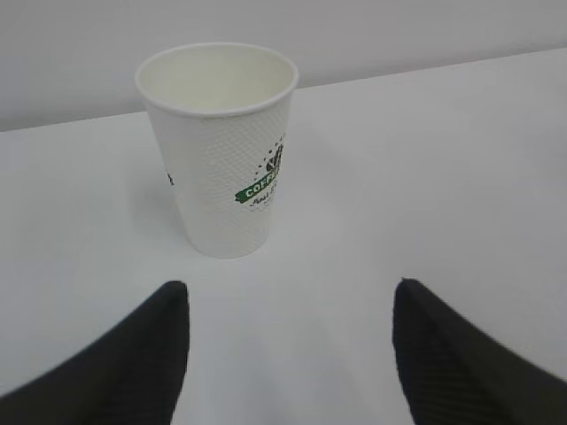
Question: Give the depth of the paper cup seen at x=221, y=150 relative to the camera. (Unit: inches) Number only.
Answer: 8.6

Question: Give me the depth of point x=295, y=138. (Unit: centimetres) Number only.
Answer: 40.6

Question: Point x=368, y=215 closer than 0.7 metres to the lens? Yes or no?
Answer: Yes

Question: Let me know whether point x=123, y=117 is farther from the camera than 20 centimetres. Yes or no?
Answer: Yes

